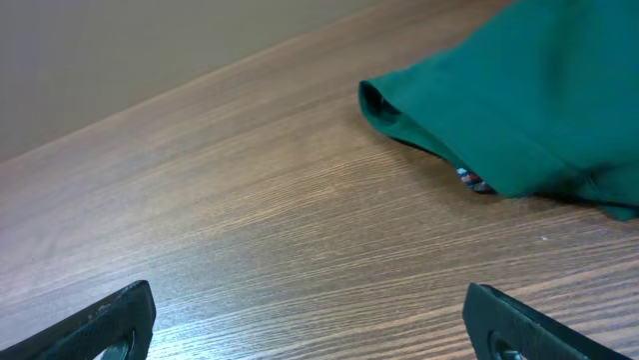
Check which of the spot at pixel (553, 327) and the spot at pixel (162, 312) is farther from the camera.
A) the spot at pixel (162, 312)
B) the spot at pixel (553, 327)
A
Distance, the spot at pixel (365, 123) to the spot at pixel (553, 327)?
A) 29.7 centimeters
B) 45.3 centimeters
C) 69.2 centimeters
A
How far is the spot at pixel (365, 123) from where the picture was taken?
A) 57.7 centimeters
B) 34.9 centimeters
B
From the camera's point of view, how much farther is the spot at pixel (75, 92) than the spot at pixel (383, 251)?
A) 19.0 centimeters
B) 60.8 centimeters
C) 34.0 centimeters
C
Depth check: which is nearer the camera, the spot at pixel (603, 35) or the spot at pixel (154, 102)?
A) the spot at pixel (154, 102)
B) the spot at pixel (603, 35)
B
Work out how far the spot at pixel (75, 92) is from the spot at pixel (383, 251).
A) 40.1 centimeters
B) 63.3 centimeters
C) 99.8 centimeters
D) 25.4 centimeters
B
